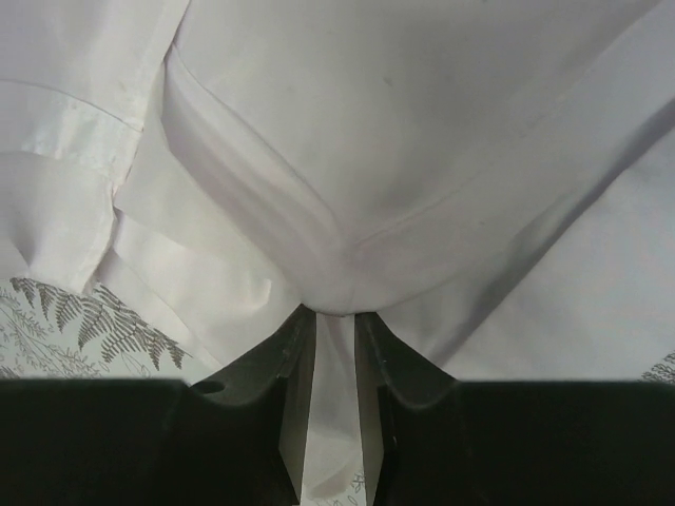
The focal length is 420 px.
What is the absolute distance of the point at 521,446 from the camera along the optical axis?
30 mm

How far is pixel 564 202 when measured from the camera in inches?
4.58

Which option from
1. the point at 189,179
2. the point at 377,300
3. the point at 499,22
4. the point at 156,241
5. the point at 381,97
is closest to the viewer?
the point at 499,22

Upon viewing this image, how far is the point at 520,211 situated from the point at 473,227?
0.014m

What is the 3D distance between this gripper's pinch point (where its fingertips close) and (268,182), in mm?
53

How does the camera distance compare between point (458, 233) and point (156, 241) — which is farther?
point (156, 241)

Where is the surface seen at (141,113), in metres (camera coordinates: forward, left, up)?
(0.179, 0.086, 0.063)

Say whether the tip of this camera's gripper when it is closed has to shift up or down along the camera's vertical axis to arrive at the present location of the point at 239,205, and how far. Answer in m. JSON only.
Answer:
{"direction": "up", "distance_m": 0.040}

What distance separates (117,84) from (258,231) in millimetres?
92

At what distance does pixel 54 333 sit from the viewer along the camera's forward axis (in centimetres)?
27.9

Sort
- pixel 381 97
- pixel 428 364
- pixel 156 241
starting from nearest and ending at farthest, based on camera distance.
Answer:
pixel 428 364 < pixel 381 97 < pixel 156 241

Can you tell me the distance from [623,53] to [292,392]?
113 millimetres

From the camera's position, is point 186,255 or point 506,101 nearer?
point 506,101

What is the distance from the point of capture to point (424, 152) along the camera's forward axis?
129mm

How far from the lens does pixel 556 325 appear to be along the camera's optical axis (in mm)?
129

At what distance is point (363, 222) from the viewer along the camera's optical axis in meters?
0.145

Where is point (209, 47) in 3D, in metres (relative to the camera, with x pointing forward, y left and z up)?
(0.150, 0.047, 0.077)

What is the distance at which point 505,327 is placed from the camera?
0.443 feet

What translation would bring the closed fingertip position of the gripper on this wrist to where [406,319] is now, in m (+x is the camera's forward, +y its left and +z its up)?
(0.002, -0.026, -0.004)

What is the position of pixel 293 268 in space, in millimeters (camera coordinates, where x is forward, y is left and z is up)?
(163, 17, -4)

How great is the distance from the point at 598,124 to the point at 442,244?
0.053m

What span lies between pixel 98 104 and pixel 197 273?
0.089 m

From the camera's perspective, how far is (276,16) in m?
0.134

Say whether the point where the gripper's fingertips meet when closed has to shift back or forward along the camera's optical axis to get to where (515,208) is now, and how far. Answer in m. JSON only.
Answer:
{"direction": "back", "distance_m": 0.028}

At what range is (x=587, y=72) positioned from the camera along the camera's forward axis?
0.106 metres

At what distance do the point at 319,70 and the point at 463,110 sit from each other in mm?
49

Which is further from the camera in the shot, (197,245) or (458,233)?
(197,245)
